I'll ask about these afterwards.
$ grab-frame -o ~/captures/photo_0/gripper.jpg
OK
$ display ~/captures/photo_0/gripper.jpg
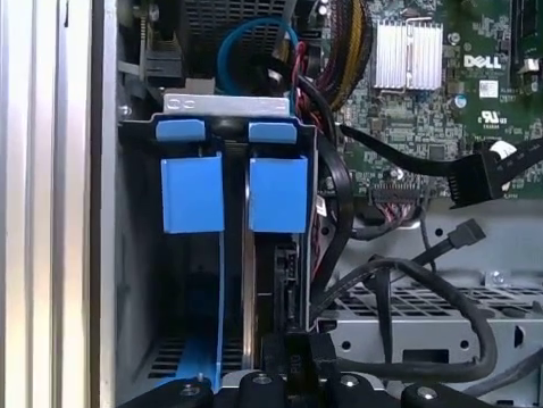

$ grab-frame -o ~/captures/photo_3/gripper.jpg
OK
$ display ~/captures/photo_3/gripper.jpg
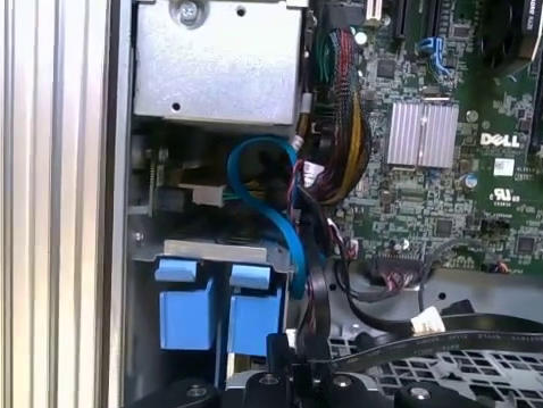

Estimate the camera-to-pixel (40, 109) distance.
345 mm

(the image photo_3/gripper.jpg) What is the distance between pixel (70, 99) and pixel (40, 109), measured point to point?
26 mm

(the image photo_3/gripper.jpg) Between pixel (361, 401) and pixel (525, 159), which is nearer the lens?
pixel (361, 401)

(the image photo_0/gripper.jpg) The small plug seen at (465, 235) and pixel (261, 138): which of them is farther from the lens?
the small plug seen at (465, 235)

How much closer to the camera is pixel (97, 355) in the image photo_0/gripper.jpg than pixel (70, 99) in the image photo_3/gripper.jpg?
198 mm

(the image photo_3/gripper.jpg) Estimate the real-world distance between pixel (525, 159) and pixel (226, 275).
230 mm

